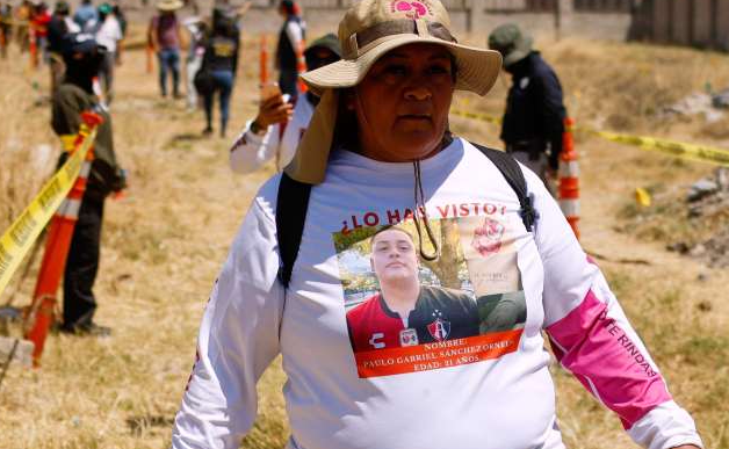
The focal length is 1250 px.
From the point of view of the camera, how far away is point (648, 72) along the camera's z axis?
2661 cm

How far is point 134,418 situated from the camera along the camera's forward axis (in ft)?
19.5

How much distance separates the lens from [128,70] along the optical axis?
31.4m

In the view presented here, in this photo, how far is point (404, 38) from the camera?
239cm

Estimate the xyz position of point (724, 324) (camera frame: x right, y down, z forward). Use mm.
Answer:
(2485, 686, 8463)

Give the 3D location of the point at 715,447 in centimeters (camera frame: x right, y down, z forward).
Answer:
(162, 102, 563)

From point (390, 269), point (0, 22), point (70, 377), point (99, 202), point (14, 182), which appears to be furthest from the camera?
point (0, 22)

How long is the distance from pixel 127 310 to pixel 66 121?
56.6 inches

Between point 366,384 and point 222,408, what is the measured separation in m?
0.30

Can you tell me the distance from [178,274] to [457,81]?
23.6ft

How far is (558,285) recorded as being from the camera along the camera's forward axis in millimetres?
2561

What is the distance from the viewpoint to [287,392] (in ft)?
8.03

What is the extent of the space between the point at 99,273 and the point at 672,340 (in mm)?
4438

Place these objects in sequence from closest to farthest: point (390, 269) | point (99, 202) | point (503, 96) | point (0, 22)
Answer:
1. point (390, 269)
2. point (99, 202)
3. point (503, 96)
4. point (0, 22)

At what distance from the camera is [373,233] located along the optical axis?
2394 mm

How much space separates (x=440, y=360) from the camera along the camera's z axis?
7.63 feet

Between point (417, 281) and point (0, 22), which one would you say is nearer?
point (417, 281)

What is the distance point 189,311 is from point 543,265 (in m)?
6.16

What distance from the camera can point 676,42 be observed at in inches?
1691

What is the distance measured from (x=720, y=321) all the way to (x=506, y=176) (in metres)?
6.56

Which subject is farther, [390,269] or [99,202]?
[99,202]

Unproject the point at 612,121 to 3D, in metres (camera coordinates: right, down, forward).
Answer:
(4.07, -1.70, 20.39)

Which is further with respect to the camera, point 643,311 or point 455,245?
point 643,311
